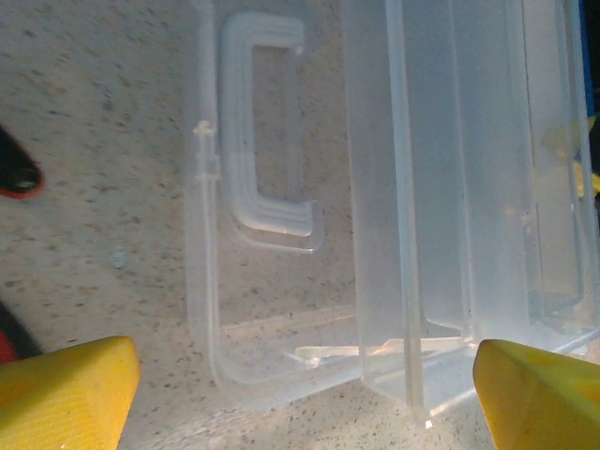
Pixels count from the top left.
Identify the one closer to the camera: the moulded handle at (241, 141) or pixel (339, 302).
The moulded handle at (241, 141).

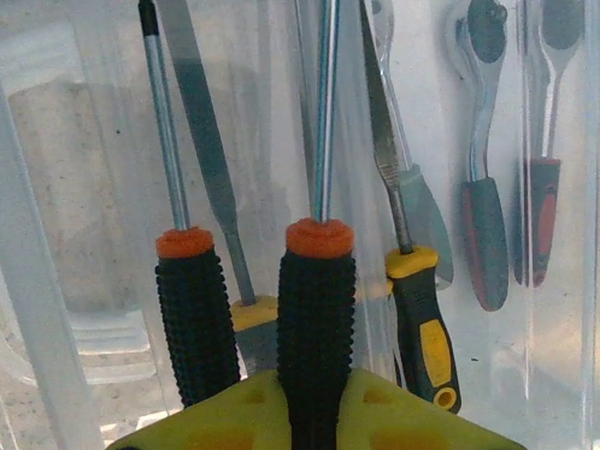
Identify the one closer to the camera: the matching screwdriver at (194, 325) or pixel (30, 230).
The matching screwdriver at (194, 325).

